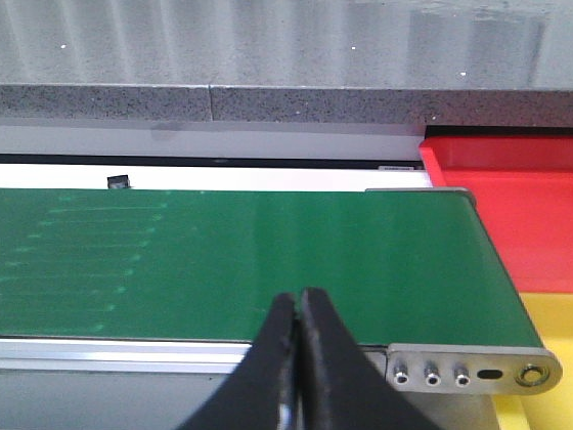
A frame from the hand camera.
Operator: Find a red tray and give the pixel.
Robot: (545, 210)
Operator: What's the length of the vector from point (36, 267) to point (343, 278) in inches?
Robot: About 7.1 inches apart.
